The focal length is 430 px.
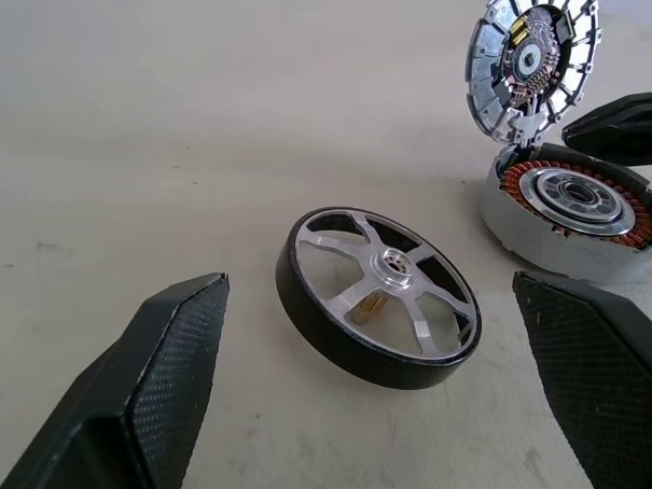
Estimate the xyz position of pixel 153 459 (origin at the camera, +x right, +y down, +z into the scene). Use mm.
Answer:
(-25, 32, 61)

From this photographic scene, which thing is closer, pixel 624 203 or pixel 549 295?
pixel 549 295

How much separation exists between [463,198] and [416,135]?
7.2cm

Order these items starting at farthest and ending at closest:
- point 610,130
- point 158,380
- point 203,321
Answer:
1. point 610,130
2. point 203,321
3. point 158,380

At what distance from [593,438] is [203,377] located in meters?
0.072

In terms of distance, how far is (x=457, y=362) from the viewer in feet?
0.486

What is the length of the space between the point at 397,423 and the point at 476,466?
30 millimetres

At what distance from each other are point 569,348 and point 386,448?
0.086 meters

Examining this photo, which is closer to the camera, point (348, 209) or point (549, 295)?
point (549, 295)

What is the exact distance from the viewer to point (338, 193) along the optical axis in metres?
0.245

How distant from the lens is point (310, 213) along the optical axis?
0.587 ft

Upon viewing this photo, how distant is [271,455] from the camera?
0.138 m

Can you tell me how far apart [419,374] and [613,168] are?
19.5cm

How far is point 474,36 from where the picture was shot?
0.212 m

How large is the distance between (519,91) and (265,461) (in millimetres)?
231

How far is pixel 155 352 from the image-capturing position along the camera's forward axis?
0.210ft

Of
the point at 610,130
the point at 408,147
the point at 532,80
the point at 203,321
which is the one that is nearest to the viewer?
the point at 203,321

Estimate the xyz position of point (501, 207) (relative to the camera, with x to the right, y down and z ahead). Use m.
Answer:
(0.091, -0.019, 0.218)

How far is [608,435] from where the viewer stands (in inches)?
2.71

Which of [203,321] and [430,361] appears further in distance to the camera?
[430,361]

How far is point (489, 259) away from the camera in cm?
22.2

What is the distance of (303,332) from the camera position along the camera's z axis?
0.487ft

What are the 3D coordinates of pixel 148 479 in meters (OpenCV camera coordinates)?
(-0.026, 0.034, 0.061)
